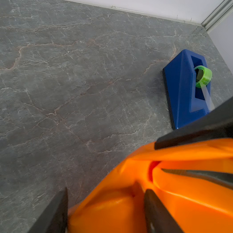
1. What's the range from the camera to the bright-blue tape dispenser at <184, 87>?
Approx. 29.8 centimetres.
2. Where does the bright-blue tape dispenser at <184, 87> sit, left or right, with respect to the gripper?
Right.
